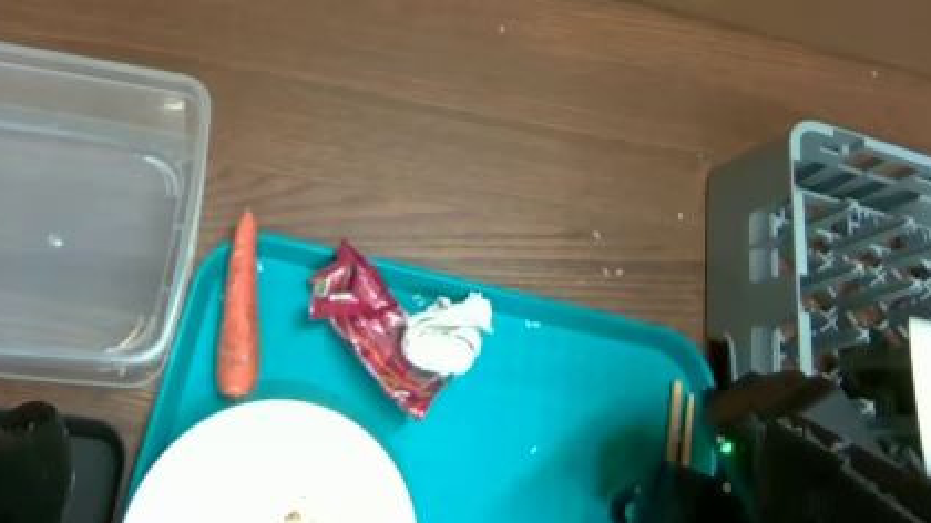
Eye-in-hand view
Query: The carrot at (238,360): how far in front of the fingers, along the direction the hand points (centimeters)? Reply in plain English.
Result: The approach depth from the fingertips to the carrot at (238,360) is about 30.9 centimeters.
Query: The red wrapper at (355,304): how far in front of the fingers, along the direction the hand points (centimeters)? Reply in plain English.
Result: The approach depth from the fingertips to the red wrapper at (355,304) is about 35.1 centimeters.
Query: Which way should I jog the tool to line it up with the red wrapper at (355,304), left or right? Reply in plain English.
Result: To line up with the red wrapper at (355,304), the gripper must shift left.
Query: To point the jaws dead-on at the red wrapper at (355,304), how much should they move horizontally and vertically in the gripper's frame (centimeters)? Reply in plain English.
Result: To line the gripper up with the red wrapper at (355,304) in its own frame, it should move 4.2 centimeters to the left and 22.5 centimeters down.
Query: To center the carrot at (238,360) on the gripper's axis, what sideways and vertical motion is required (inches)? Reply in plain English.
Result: To center the carrot at (238,360) on the tool axis, the gripper moves 4.6 inches to the left and 9.5 inches down.
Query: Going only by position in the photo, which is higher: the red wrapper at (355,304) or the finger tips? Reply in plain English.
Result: The red wrapper at (355,304) is higher in the photo.
